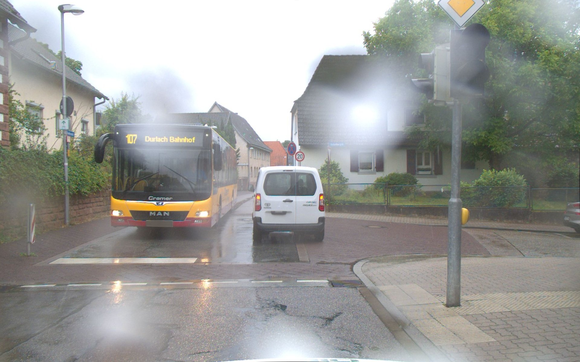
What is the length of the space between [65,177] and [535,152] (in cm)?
2705

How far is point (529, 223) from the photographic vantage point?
17953 mm

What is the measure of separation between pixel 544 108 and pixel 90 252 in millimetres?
21747

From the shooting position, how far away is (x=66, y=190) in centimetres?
1446

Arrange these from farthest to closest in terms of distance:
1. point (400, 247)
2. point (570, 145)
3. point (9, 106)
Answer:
point (570, 145) → point (9, 106) → point (400, 247)

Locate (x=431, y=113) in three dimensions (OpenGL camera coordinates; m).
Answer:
(6.68, 2.99, -23.86)

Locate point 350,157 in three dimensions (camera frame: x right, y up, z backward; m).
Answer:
(3.43, 1.23, -29.88)

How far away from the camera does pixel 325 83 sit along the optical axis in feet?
108

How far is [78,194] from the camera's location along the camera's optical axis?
51.0 ft

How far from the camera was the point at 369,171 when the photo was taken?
2993cm

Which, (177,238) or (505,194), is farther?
(505,194)

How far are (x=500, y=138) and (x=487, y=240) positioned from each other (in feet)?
38.4

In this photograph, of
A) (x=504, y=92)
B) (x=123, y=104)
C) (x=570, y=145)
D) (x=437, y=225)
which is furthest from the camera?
(x=123, y=104)

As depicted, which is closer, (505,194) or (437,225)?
(437,225)

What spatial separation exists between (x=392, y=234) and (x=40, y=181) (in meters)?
9.72

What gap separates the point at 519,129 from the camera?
2662cm

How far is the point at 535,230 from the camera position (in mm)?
16768

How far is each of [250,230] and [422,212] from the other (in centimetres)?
1006

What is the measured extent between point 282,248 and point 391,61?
20.5 ft

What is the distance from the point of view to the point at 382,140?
29814 millimetres

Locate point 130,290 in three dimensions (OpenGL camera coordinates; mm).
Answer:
(-4037, -2643, -12005)

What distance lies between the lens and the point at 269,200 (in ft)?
38.0

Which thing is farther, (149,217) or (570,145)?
(570,145)
